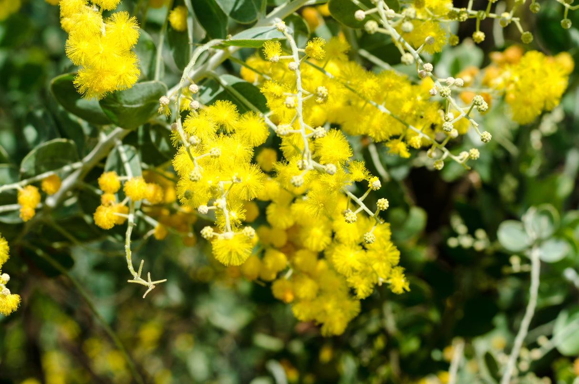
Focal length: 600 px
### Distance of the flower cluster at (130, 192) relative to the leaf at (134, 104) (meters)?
approx. 0.023 meters

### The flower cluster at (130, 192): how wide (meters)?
approx. 0.014 meters

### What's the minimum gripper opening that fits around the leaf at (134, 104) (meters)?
approx. 0.010 meters

